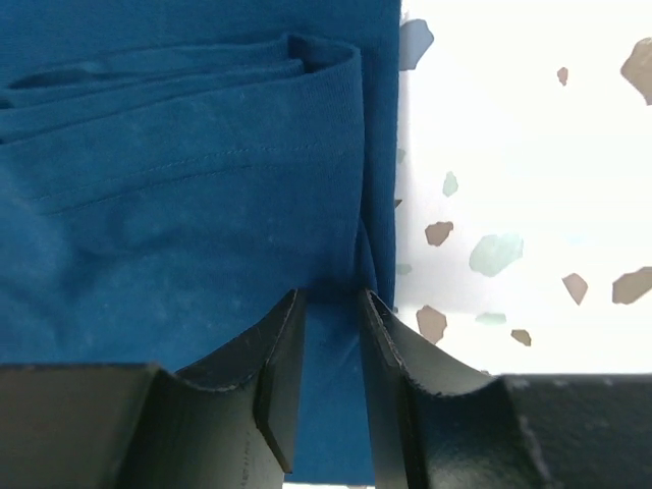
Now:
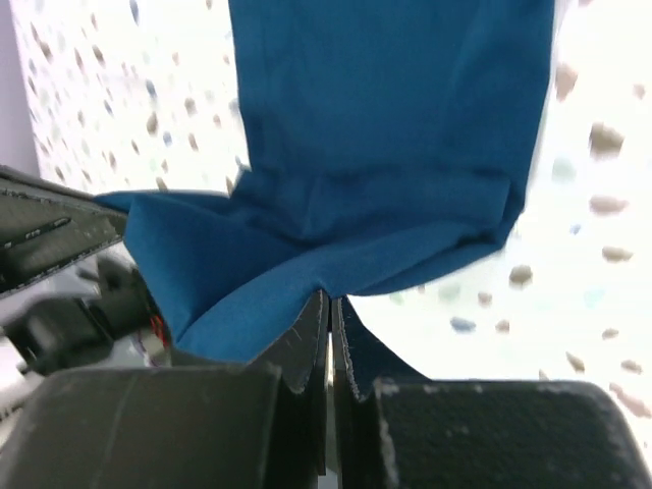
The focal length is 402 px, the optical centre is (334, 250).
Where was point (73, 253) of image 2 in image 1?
out of view
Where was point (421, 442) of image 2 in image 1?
on the gripper
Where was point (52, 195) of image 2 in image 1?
out of view
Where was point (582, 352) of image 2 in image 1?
out of view
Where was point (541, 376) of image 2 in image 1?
on the gripper
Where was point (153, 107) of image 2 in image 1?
out of view
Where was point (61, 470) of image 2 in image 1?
on the gripper
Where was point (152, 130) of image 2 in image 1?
out of view
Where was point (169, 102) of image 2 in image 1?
out of view
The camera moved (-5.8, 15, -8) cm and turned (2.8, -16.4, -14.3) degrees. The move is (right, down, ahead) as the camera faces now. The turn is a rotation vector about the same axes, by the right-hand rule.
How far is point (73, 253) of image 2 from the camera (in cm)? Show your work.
Match in image 1: out of view, so can't triangulate
Depth ≈ 23.1 cm
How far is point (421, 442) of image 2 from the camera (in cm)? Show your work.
Match in image 1: it moves with the camera, so can't triangulate
Depth ≈ 3.0 cm
